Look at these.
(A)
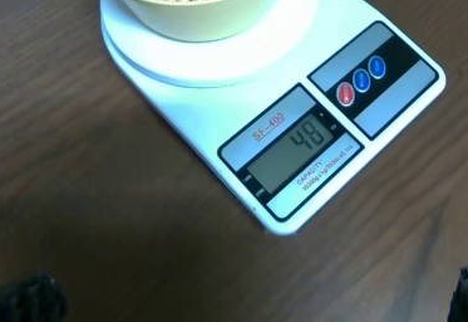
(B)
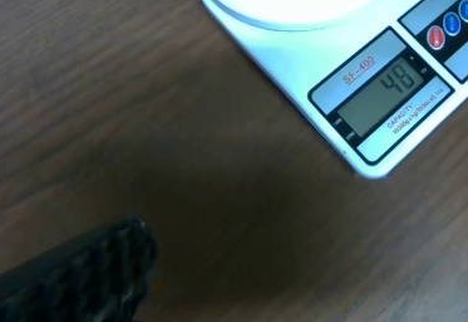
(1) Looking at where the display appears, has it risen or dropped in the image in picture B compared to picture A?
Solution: risen
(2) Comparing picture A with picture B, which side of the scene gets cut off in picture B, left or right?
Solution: right
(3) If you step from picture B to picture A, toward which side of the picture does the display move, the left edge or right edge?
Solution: left edge
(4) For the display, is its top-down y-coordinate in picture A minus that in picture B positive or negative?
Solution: positive
